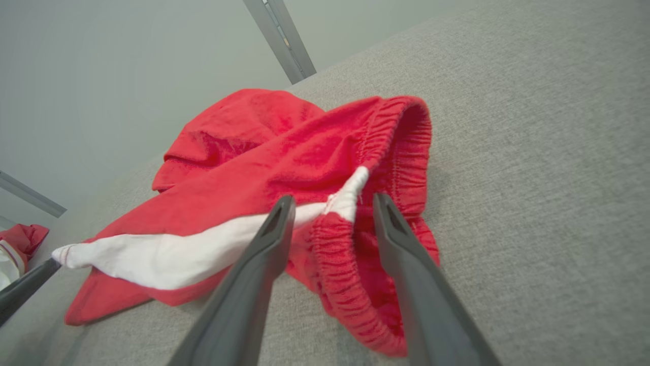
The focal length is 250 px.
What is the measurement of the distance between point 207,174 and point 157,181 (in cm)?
7.2

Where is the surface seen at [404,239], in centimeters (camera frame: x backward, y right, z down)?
(-8.1, 2.6, 1.8)

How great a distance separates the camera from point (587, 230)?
102mm

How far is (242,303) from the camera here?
0.065m

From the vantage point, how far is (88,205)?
40.5 cm

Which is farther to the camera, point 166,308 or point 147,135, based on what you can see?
point 147,135

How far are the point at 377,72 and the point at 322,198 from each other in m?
0.191

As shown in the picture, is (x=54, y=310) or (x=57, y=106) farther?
(x=57, y=106)

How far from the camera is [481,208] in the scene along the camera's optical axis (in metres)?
0.125

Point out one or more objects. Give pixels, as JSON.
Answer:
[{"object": "elastic waistband", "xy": [351, 244]}]

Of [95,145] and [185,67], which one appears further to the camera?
[95,145]

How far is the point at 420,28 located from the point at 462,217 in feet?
0.862

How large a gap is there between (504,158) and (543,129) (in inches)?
1.16

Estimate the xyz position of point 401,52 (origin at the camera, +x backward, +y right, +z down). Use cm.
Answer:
(-27.1, 8.4, -14.2)

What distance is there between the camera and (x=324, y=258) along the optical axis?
3.56 inches

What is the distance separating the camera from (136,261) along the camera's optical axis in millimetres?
169

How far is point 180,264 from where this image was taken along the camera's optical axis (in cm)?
14.3

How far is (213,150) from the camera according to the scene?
20.5 cm
